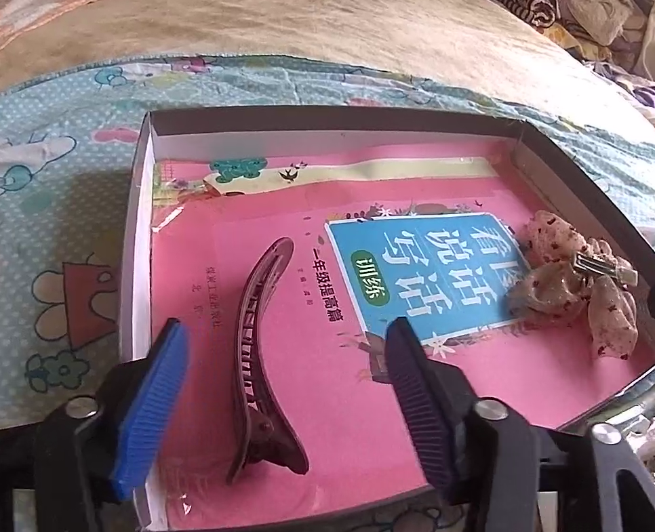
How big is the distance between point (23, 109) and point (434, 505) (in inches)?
15.02

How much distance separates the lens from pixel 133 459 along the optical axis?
0.068 metres

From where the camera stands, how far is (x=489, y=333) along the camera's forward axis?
0.649 feet

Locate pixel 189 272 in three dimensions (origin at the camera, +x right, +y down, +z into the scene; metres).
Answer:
(-0.066, 0.004, 0.193)

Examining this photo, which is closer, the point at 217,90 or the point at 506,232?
the point at 506,232

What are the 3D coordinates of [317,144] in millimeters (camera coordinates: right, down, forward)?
(-6, -82, 273)

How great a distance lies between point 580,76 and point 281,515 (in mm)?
863

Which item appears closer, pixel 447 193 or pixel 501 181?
pixel 447 193

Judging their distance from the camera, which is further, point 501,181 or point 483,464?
point 501,181

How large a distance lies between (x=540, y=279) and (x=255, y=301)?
156 millimetres

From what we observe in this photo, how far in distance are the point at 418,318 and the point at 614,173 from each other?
331mm

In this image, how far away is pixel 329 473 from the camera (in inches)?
5.59

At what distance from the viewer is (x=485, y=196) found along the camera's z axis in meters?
0.284

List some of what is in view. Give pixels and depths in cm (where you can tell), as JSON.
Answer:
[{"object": "sheer bow", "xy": [573, 287], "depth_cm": 20.5}, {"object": "dark red clip", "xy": [262, 358]}, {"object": "box", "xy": [143, 229]}, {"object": "pink book", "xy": [319, 270], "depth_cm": 20.8}, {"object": "bed", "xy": [285, 19], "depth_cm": 50.9}]

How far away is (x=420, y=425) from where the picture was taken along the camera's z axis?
0.088m

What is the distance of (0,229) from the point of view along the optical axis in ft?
0.596

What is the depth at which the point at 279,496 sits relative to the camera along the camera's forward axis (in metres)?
0.133

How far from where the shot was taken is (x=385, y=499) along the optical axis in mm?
104
